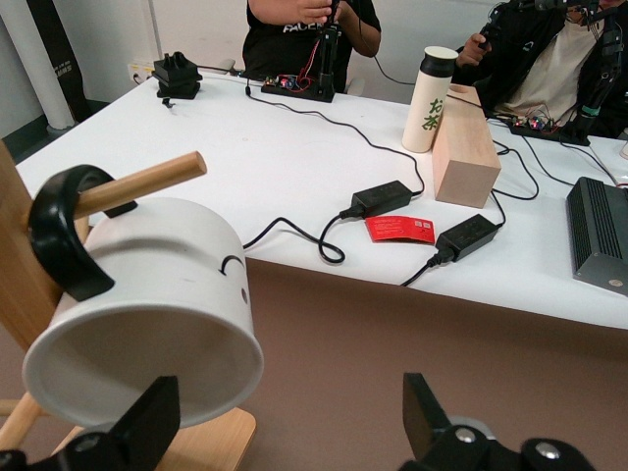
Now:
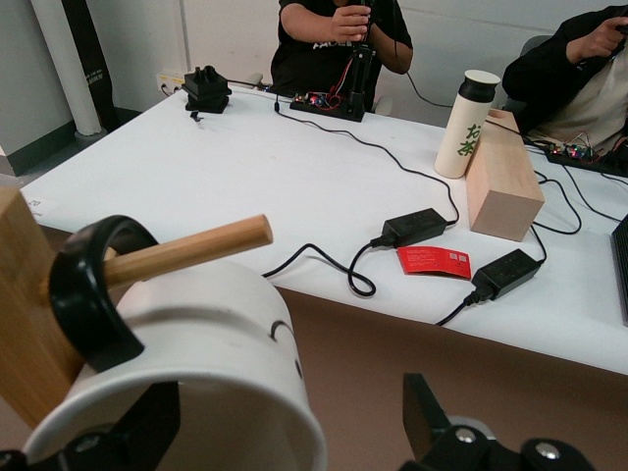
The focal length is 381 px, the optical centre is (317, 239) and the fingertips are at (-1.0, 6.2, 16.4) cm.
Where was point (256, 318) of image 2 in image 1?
[209, 251]
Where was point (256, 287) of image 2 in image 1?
[208, 225]
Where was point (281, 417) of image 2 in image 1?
[228, 341]
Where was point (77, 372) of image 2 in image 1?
[58, 298]
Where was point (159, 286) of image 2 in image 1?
[124, 224]
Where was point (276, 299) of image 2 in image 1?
[229, 236]
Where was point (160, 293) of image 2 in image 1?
[126, 231]
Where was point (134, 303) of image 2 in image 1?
[102, 236]
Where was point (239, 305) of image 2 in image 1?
[194, 240]
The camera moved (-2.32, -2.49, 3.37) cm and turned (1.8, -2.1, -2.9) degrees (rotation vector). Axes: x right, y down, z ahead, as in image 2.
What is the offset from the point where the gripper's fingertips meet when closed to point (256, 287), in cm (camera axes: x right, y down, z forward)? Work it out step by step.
In image 1: (208, 225)
Lens distortion: small
With the camera's turn undone = (208, 225) rotated by (-1.8, 2.1, 2.9) degrees = (224, 232)
Disparity in y = 232 - 287 = -55 px
Pixels from centre = 232 - 239 = -7 px
Depth = (focal length * move down - pixels from centre * move ahead) / disparity = (381 * (-2.49) - (-7) * 3.37) / (-55) = (-948.69 - (-23.59)) / (-55) = -925.1 / (-55) = 16.8 cm
Right of the camera = (x - centre x) * depth / focal length = (256 - 317) * 16.8 / 381 = -2.7 cm
Down from the camera = (y - centre y) * depth / focal length = (287 - 239) * 16.8 / 381 = 2.1 cm
Offset = (right, down, depth) - fingertips = (-2.7, 2.1, 16.8) - (-1.0, 6.2, 16.4) = (-1.7, -4.1, 0.4) cm
Would the fingertips close on that exact spot? no
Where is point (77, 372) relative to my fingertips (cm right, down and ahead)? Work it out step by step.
In image 1: (58, 298)
Lens distortion: small
With the camera's turn undone = (58, 298) rotated by (-1.8, 2.1, 2.9) degrees = (74, 296)
Disparity in y = 296 - 372 = -76 px
Pixels from centre = 296 - 239 = 57 px
Depth = (focal length * move down - pixels from centre * move ahead) / disparity = (381 * (-2.49) - 57 * 3.37) / (-76) = (-948.69 - 192.09) / (-76) = -1140.78 / (-76) = 15.0 cm
Right of the camera ~ -9.6 cm
Down from the camera ~ 5.3 cm
Offset = (right, down, depth) - fingertips = (-9.6, 5.3, 15.0) - (-1.0, 6.2, 16.4) = (-8.6, -0.9, -1.4) cm
Would the fingertips close on that exact spot? no
